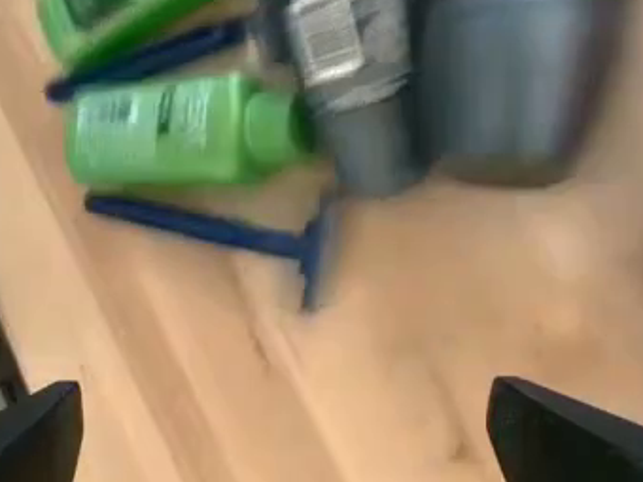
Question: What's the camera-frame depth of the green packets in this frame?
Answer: Somewhere near 0.207m.

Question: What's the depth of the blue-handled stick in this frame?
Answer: Somewhere near 0.214m.

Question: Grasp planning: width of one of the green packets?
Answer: The green packets: about 0.036m.

